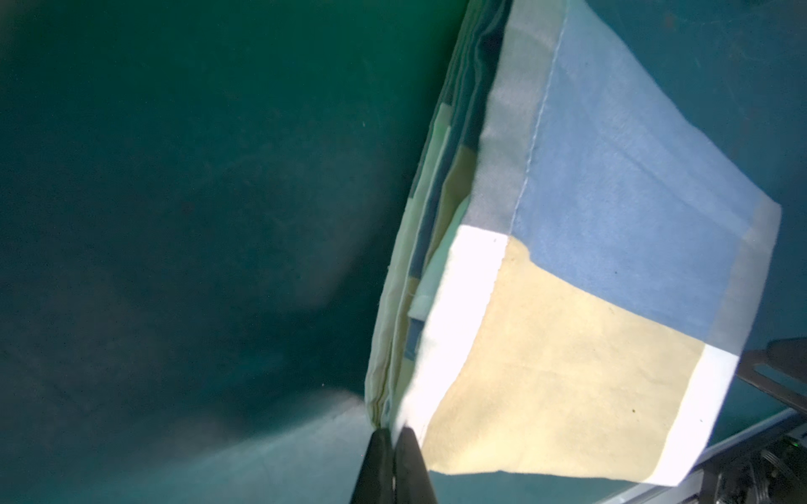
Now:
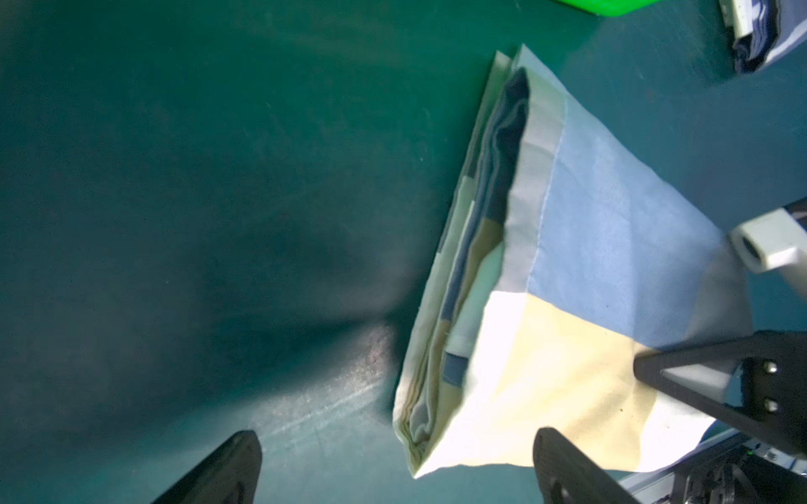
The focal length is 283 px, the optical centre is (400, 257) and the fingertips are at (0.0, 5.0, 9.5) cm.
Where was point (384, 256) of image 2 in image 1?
[324, 248]
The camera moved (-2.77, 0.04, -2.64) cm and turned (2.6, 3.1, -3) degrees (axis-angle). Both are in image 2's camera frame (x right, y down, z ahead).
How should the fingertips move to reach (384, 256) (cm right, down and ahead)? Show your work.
Same point in image 1: (324, 248)
Lens distortion: small
Without the rotation = (324, 248) rotated by (-2.6, -3.1, 3) degrees = (308, 256)
Disparity in x = 308 - 384 = -76 px
Pixels from centre = 308 - 400 = -92 px
Depth = (focal length * move right - pixels from centre * move ahead) / disparity = (283 * (-2.77) - (-92) * (-2.64)) / (-76) = (-783.91 - 242.88) / (-76) = -1026.79 / (-76) = 13.5 cm
Right of the camera = (x - centre x) * depth / focal length = (384 - 400) * 13.5 / 283 = -0.8 cm
Down from the camera = (y - centre y) * depth / focal length = (256 - 257) * 13.5 / 283 = 0.0 cm
Offset = (right, down, depth) - fingertips = (-0.8, 0.0, 13.5) - (0.0, 5.0, 9.5) = (-0.8, -5.0, 4.0) cm
Between the fingers? no
